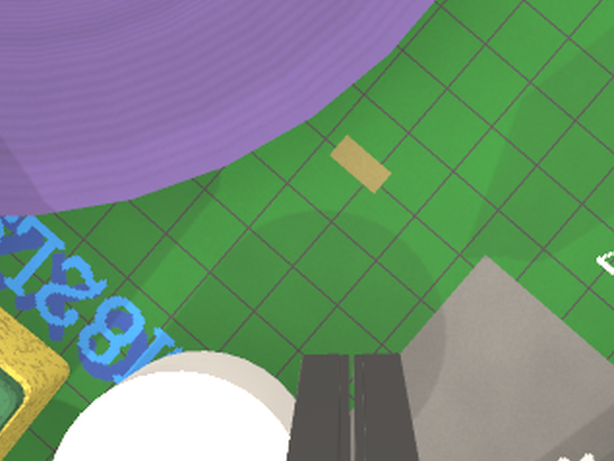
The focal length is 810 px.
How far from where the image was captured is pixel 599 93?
0.643ft

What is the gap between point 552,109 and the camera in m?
0.197

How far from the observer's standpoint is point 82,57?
0.650 ft

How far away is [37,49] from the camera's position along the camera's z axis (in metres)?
0.200

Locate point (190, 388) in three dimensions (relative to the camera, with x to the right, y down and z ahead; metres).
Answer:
(-0.025, 0.035, 0.185)

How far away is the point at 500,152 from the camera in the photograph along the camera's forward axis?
0.653ft

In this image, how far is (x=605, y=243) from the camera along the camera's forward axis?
0.648 ft

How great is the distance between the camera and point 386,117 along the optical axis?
7.93 inches

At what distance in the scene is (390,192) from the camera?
0.202 m

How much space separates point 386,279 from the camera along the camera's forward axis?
203 mm
